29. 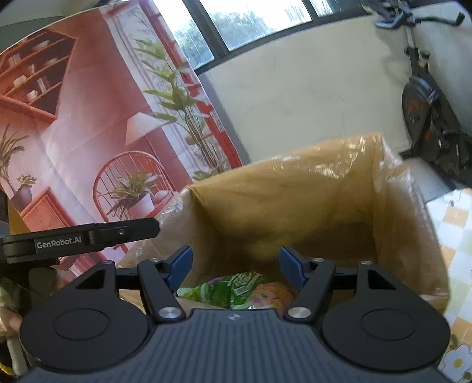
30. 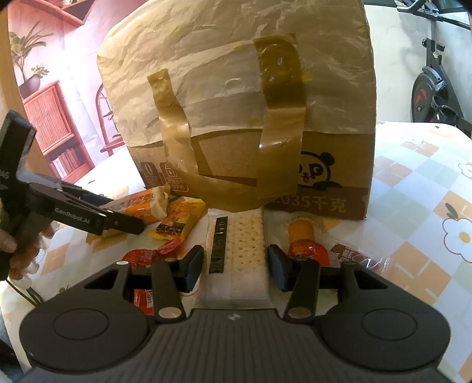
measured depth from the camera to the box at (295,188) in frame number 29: 26.1 centimeters.
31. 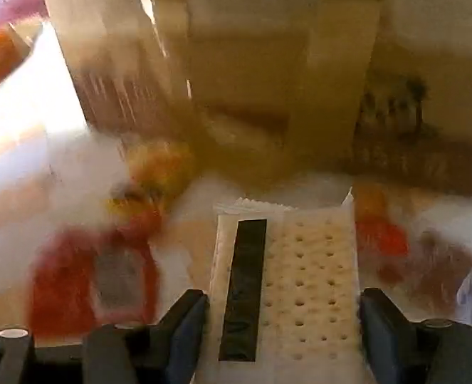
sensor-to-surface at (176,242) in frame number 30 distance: 19.5 centimeters.
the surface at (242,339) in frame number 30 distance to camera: 4.6 centimeters.
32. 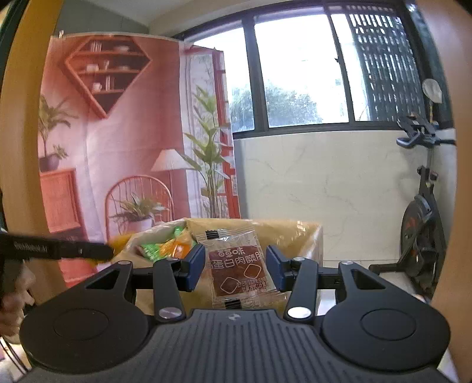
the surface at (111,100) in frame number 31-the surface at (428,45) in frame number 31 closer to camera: The surface at (428,45) in frame number 31.
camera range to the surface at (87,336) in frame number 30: 3.9 centimeters.
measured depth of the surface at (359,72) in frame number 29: 107.8 centimeters.
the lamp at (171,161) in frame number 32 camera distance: 123.0 centimeters.
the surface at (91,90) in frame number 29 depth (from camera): 79.8 centimeters.
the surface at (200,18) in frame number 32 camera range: 158.3 centimeters.
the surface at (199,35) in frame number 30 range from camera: 13.1 centimeters.
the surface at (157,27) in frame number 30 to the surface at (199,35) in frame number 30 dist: 4.6 centimeters.
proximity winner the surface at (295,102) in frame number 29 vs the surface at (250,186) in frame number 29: The surface at (250,186) in frame number 29.
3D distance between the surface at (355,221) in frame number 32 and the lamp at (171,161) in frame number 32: 132.1 centimeters.
